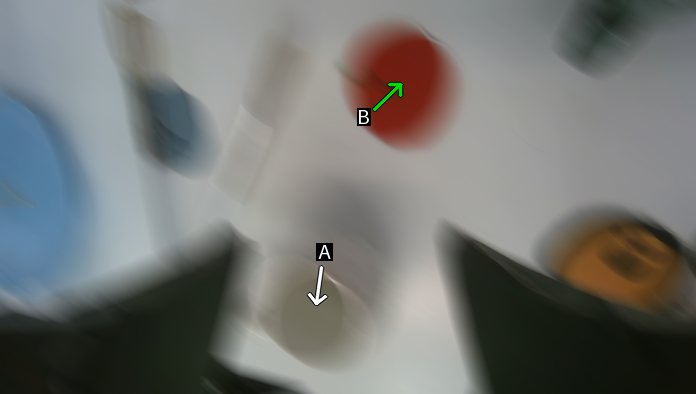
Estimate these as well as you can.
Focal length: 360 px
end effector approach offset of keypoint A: 0.04 m
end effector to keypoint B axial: 0.17 m
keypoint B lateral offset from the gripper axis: right 0.04 m
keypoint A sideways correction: left 0.03 m
